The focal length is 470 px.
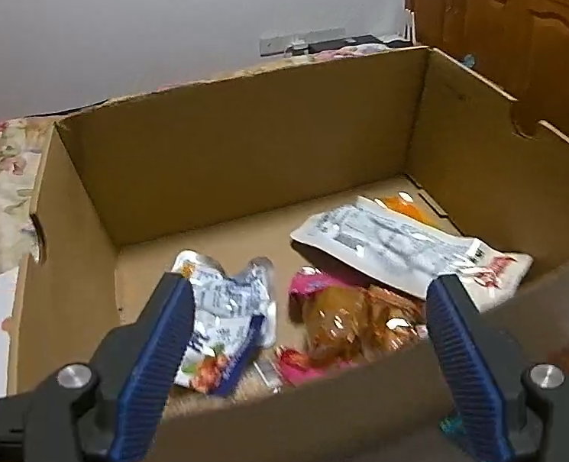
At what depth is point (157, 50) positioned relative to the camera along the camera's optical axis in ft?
6.170

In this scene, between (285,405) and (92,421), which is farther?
(285,405)

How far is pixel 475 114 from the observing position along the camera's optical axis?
317 millimetres

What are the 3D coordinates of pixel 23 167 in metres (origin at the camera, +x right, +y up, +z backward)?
(-0.638, 0.133, -1.012)

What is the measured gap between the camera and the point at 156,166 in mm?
346

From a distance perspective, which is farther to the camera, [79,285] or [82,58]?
[82,58]

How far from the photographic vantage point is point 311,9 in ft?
6.516

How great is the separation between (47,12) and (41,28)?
0.244 ft

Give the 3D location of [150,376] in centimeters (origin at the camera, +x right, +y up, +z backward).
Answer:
(-2.7, -3.0, -8.9)

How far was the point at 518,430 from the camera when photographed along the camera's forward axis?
2.71 inches

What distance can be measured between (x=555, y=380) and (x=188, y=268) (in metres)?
0.287

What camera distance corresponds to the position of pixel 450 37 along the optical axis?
185.6 cm

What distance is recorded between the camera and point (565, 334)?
0.242 m

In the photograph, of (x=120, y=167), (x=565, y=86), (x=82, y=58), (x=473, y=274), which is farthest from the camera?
(x=82, y=58)

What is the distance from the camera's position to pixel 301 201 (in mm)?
408

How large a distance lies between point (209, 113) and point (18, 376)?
0.235 metres

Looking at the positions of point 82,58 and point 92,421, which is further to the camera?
point 82,58

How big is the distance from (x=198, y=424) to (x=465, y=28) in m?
1.986

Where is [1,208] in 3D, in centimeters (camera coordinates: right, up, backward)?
(-60.2, 2.6, -87.1)

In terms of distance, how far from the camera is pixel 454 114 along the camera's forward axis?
0.340 metres

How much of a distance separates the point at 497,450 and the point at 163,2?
2030 mm

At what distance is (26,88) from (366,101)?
1913 mm

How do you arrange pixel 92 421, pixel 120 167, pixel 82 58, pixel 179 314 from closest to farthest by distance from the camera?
pixel 92 421
pixel 179 314
pixel 120 167
pixel 82 58
